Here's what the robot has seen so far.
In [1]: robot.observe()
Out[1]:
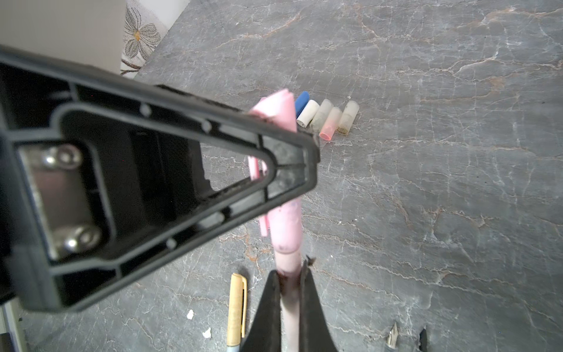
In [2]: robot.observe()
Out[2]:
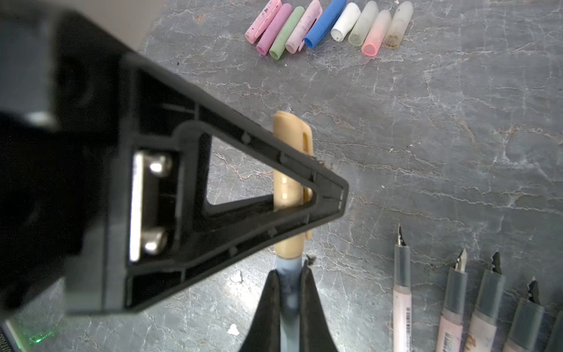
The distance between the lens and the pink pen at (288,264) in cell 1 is 8 centimetres.
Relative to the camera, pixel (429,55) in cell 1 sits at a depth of 23 centimetres.
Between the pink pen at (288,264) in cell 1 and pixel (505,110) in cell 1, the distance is 25 centimetres.
